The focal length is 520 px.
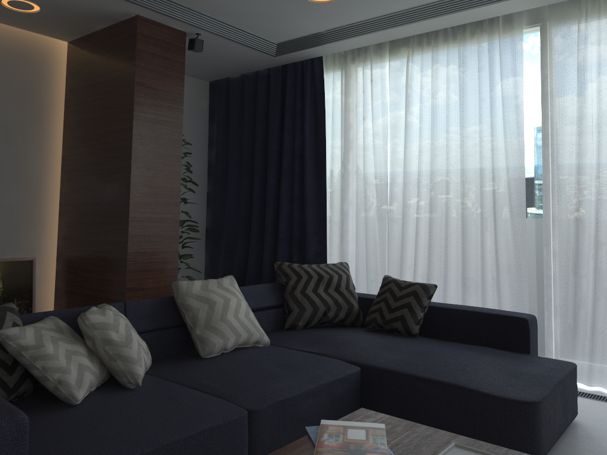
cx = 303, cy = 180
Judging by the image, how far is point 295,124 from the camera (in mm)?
4986

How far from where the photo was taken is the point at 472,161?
13.1ft

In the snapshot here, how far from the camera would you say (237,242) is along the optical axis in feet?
17.6

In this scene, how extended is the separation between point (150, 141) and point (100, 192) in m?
0.58

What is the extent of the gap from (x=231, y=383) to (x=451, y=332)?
5.24ft

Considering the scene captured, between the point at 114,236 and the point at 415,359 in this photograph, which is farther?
the point at 114,236

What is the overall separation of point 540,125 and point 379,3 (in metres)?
1.46

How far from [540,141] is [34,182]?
404 cm

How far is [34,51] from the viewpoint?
445cm

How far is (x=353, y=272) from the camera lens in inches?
181

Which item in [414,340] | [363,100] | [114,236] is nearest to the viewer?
[414,340]

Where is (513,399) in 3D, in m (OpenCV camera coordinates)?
(0.91, 0.95, 2.27)

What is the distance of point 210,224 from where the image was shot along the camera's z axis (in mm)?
5627

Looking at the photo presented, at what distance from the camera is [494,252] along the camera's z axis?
3834 millimetres

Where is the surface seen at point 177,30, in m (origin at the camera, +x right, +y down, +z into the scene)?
(-1.01, -1.20, 4.19)

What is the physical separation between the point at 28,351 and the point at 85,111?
2.70 m

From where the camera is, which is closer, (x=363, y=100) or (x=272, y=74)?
(x=363, y=100)

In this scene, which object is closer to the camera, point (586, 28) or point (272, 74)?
point (586, 28)

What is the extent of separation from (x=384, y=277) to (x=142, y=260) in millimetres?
1769

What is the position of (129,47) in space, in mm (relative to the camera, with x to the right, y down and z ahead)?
(-1309, -1007, 3941)

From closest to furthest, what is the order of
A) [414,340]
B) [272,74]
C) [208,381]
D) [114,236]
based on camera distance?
[208,381] < [414,340] < [114,236] < [272,74]

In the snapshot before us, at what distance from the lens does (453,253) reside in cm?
404

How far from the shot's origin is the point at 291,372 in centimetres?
251
